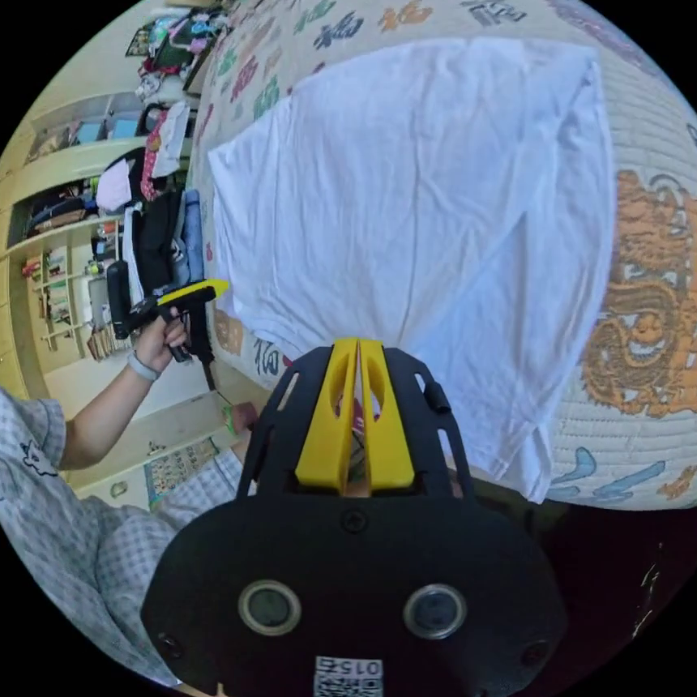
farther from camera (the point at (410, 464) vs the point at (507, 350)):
the point at (507, 350)
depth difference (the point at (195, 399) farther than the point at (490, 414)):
229.3 cm
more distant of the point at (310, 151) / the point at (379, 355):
the point at (310, 151)
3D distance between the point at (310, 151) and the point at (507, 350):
27.3 cm
